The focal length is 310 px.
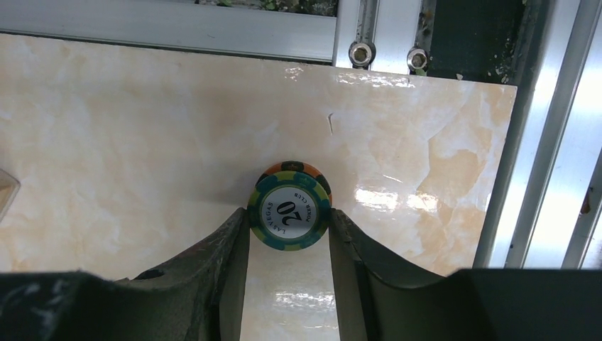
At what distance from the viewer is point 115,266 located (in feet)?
0.551

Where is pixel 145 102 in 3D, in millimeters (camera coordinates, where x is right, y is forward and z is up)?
(-75, 147, 34)

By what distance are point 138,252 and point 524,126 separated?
207 millimetres

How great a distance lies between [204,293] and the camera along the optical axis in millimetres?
65

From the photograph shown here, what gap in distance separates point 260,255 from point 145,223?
6.3 cm

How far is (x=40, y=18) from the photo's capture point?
151 mm

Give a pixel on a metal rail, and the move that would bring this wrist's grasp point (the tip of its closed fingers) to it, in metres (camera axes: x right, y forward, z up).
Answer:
(525, 143), offset (0.113, -0.002, 0.035)

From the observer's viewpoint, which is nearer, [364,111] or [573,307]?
[573,307]

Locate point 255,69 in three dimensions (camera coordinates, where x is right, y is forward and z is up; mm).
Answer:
(-21, 142, 48)

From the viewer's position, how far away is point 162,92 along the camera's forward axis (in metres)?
0.145

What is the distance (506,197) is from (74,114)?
0.219m

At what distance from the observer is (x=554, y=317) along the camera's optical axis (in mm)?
31

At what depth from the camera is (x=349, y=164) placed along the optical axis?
15.2 cm

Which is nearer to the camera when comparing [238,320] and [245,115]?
[238,320]

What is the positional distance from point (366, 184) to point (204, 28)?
0.370 ft

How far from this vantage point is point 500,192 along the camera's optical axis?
6.06 inches

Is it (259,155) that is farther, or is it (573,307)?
(259,155)

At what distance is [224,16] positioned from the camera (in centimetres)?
15.2
